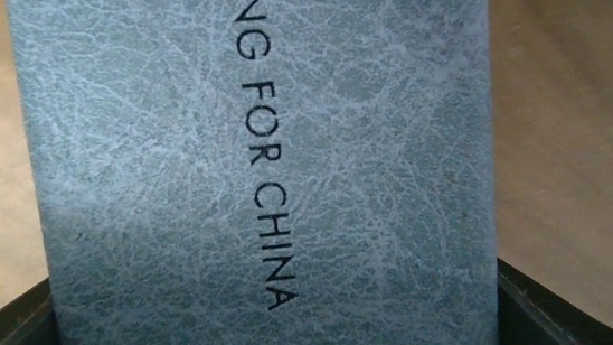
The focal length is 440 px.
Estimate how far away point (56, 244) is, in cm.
6.3
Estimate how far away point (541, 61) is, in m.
0.097
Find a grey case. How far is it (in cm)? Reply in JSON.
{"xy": [251, 26], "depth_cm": 6.0}
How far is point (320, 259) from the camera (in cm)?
6.5
